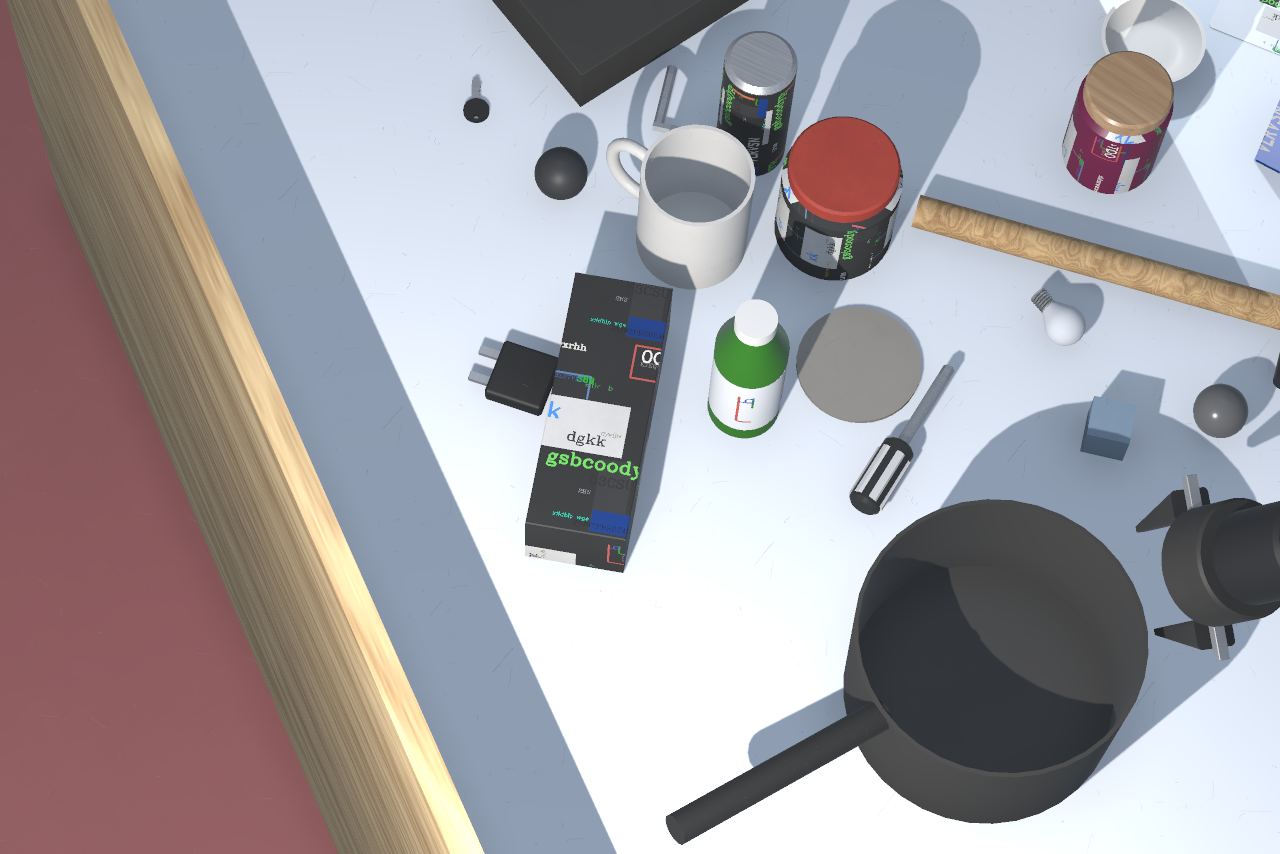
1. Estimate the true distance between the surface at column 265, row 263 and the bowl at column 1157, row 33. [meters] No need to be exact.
0.7
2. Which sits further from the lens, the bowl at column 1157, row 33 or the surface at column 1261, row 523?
bowl at column 1157, row 33
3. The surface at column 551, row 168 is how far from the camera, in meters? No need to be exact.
2.5
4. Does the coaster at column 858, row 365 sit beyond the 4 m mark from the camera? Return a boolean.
false
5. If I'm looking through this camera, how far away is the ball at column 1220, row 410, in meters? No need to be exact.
2.4
